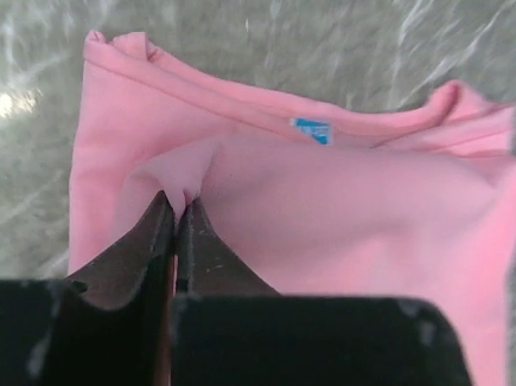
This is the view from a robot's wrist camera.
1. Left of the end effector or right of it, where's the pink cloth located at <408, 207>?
Right!
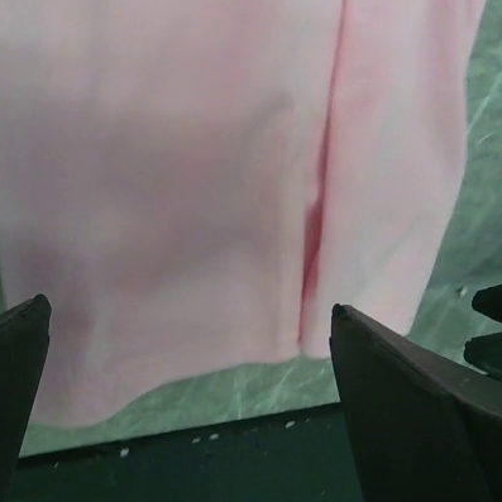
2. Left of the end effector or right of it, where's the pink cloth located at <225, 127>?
Right!
